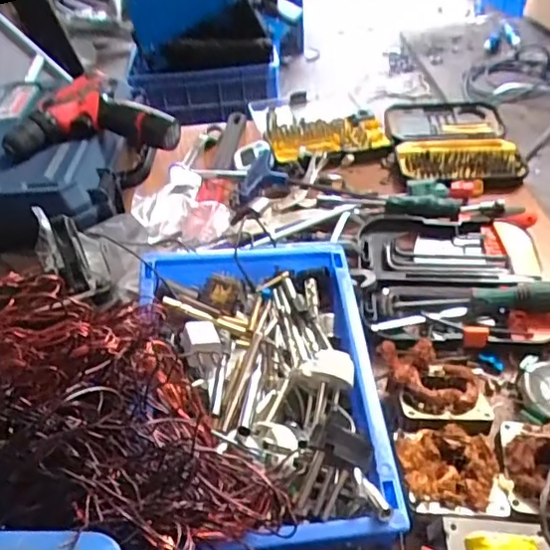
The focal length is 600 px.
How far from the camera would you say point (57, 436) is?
361 mm

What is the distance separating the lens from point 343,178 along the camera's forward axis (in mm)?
913

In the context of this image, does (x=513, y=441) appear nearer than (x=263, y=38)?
Yes

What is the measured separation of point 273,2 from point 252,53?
422mm

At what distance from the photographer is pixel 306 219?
0.82 metres

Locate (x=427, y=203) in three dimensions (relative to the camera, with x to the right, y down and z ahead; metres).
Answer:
(0.206, -0.097, 0.809)

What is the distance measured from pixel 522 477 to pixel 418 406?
10.2cm

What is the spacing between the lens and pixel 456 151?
0.93 metres

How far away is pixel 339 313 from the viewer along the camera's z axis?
603 mm

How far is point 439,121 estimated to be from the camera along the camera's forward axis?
991 mm

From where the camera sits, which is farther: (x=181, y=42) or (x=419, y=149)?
(x=181, y=42)

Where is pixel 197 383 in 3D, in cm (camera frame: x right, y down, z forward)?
(-6.7, 9.4, 51.8)

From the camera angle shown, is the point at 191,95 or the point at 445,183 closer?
the point at 445,183

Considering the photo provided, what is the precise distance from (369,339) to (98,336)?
0.33 meters

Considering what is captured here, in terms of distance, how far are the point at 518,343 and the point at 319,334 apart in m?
0.23

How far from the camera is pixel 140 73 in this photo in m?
2.43

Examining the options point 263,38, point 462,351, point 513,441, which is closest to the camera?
point 513,441

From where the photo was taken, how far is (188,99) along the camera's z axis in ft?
8.22

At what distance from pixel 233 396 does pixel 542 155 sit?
2.24 m

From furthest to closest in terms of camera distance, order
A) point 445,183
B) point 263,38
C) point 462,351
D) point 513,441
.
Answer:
1. point 263,38
2. point 445,183
3. point 462,351
4. point 513,441

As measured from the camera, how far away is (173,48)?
235.2 cm

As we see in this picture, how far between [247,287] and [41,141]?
382 mm

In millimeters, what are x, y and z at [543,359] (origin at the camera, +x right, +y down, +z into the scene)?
(285, 90, 632)
